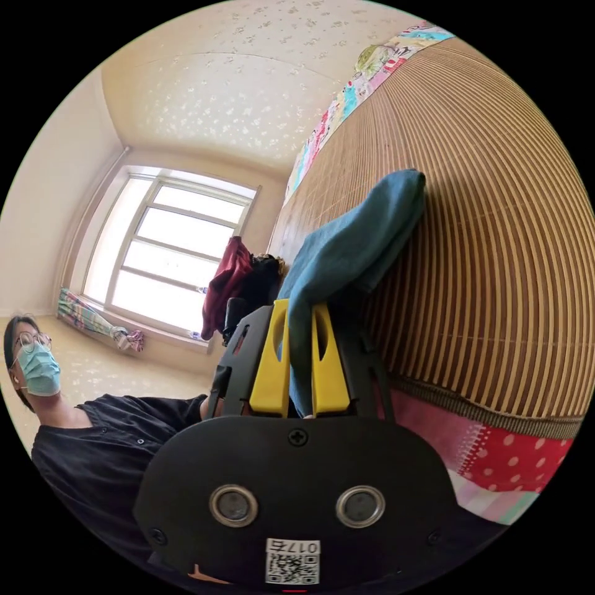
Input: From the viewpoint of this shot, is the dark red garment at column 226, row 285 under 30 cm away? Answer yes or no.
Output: no
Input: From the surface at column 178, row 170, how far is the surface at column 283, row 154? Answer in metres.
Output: 1.285 m
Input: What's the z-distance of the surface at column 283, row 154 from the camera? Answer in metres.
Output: 1.427 m
